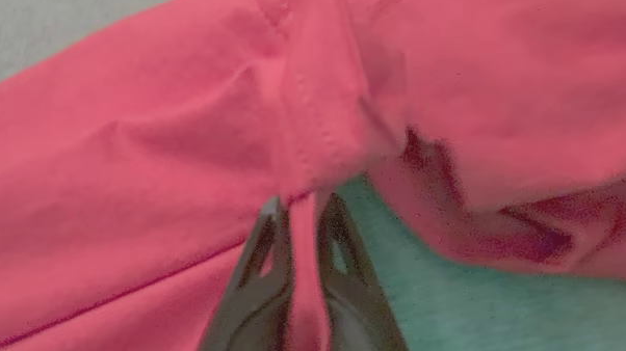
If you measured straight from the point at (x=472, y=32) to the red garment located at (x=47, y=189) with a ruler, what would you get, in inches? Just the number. 5
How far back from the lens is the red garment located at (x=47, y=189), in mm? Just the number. 129
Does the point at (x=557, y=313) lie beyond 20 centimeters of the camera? No.
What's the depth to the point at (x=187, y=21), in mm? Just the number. 145
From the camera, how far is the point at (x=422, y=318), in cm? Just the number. 13
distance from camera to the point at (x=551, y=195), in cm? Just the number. 11
